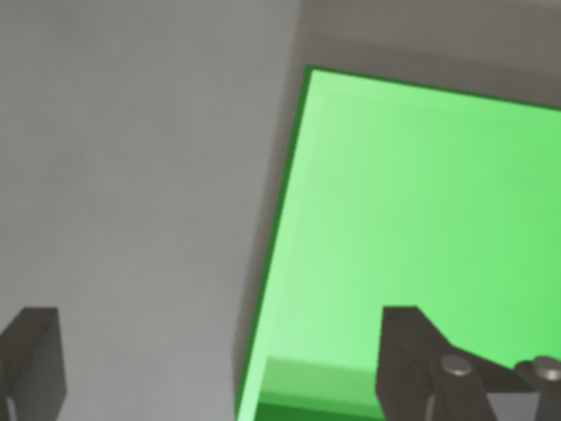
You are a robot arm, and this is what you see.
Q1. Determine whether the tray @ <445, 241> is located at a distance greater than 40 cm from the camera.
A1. No

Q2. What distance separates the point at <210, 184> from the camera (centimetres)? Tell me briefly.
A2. It's 22.1 cm away.

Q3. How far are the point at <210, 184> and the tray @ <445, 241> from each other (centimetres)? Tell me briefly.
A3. Close to 9.3 cm.

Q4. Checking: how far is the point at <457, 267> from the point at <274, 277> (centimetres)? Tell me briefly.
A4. ~7.5 cm

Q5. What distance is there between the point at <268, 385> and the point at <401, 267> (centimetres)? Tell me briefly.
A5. About 7.4 cm apart.

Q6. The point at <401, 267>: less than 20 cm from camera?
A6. No

